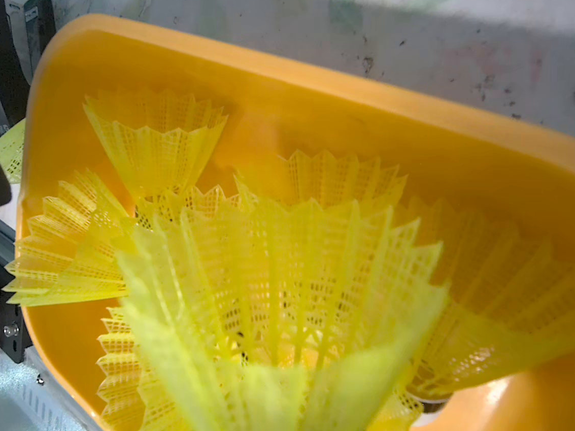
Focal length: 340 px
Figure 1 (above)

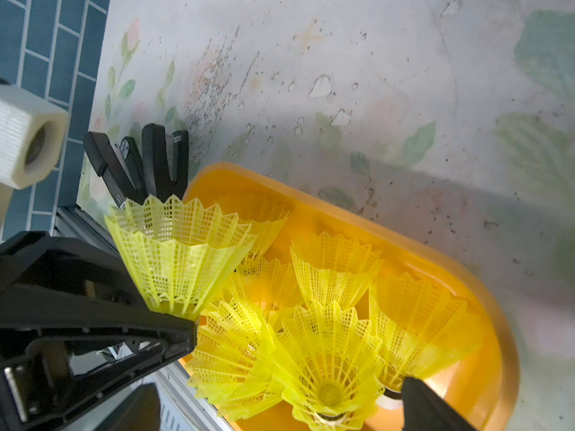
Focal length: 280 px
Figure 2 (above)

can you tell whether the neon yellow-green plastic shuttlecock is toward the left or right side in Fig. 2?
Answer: Left.
